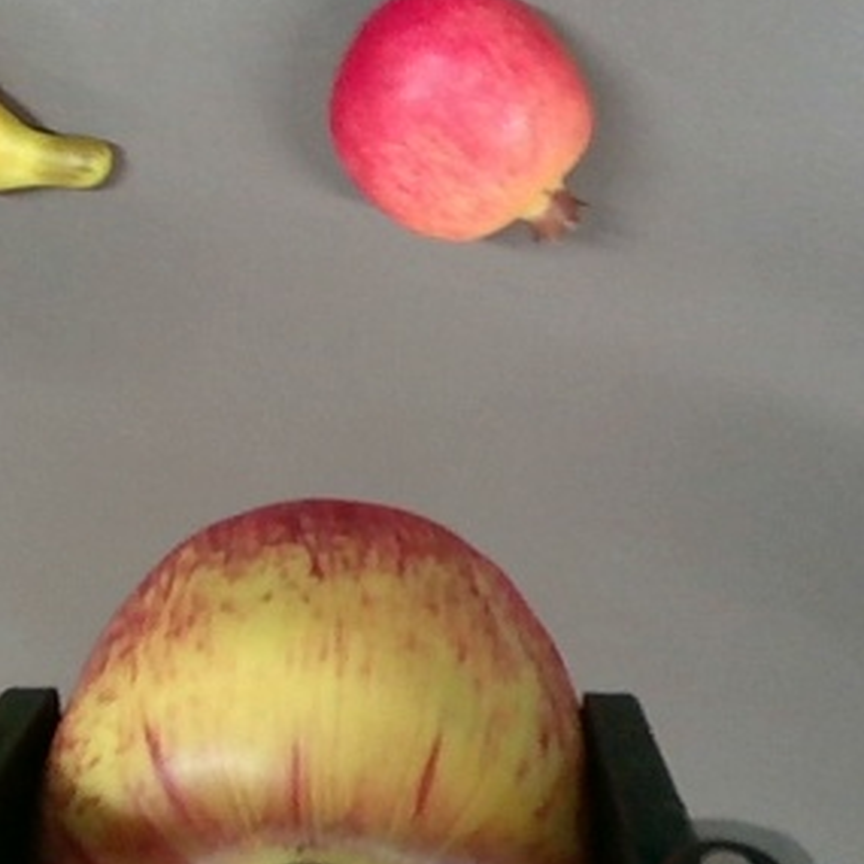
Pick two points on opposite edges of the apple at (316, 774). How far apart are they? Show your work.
Physical span ≈ 6.0 cm
Edges: (50, 774), (580, 774)
Span in pixels = 580 - 50 = 530 px
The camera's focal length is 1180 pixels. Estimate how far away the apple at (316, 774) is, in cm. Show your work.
Depth = focal length · physical span / span in pixels = 1180 · 6.0 / 530 = 13.4 cm
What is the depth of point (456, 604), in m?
0.139
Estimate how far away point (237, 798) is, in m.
0.121
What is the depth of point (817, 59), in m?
0.380
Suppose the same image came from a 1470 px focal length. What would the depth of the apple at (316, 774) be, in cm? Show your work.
Depth = focal length · physical span / span in pixels = 1470 · 6.0 / 530 = 16.6 cm
